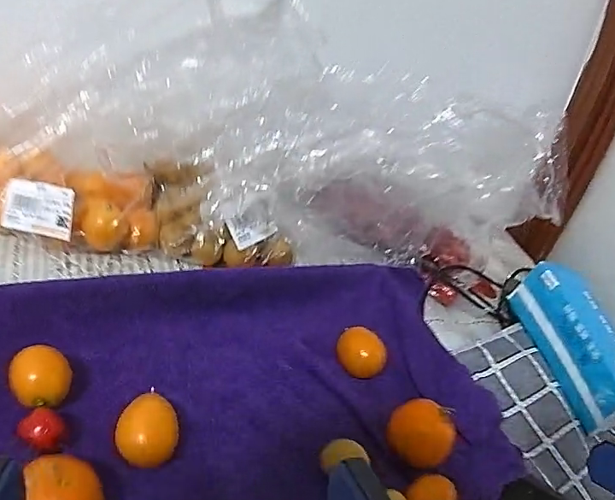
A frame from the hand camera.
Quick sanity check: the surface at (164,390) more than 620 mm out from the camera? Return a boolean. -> False
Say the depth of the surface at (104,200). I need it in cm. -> 36.7
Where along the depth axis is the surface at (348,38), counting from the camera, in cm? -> 48.7
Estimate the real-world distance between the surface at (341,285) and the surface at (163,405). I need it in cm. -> 18.3
